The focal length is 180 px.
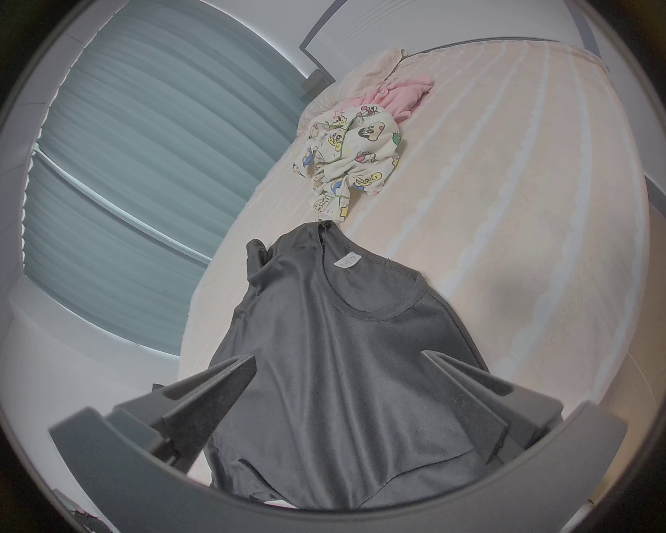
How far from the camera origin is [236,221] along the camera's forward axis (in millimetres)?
1079

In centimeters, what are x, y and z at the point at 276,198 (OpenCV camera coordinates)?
(-20.5, -24.8, 61.6)

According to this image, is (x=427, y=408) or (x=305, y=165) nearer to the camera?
(x=427, y=408)

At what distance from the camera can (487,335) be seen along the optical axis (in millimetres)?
103

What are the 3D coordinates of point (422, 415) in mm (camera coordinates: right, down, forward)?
(68, 112, 103)

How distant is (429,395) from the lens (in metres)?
0.108

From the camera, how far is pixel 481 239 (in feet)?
0.436

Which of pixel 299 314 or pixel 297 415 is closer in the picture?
pixel 297 415

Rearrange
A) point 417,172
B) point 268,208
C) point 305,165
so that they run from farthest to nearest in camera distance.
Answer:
point 268,208 → point 305,165 → point 417,172

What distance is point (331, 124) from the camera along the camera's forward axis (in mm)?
308

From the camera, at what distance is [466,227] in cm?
14.7

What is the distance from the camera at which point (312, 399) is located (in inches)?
6.84

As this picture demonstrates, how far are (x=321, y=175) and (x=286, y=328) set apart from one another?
0.301 metres

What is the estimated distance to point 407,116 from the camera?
0.947 ft

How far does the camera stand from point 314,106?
0.777m

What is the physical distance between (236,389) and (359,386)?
0.121 metres

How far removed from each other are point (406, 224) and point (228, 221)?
1.611 m

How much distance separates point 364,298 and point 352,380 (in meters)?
0.086

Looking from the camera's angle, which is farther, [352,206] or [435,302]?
[352,206]

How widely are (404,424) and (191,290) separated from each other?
2.059 m

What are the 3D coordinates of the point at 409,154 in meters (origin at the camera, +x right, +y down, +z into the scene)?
(0.122, -0.179, 0.244)

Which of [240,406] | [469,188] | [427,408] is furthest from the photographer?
[240,406]

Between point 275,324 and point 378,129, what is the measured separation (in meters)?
0.352
